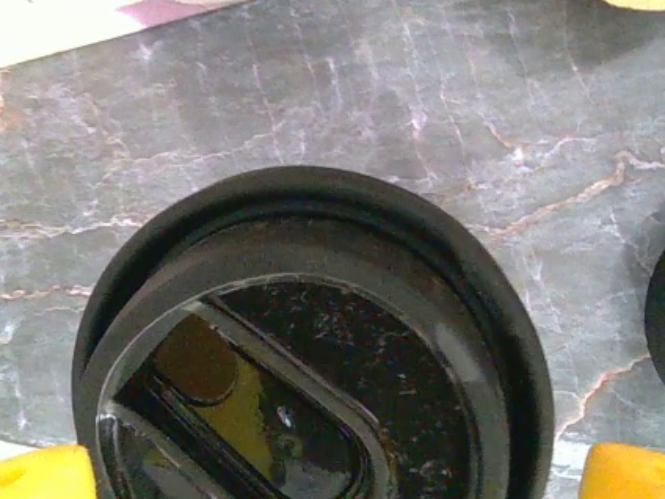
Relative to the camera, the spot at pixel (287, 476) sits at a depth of 4.2 inches.
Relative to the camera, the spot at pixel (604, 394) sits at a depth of 8.3 inches.
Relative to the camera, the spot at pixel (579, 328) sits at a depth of 8.2 inches.
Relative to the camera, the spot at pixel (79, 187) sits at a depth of 9.0 inches.
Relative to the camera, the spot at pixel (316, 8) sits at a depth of 8.2 inches.
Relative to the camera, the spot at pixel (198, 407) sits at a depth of 4.3 inches.
